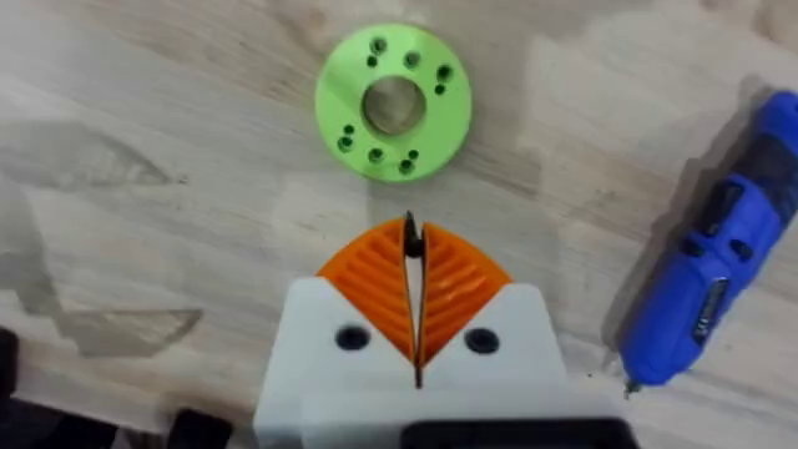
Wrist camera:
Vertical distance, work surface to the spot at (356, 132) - 2.0 centimeters
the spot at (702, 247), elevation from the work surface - 3.0 centimeters
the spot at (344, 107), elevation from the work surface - 2.1 centimeters
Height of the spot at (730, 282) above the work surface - 4.1 centimeters
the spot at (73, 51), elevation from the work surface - 0.0 centimeters
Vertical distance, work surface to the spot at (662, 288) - 2.1 centimeters
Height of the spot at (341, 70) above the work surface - 2.1 centimeters
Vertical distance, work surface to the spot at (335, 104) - 2.1 centimeters
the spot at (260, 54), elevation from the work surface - 0.0 centimeters
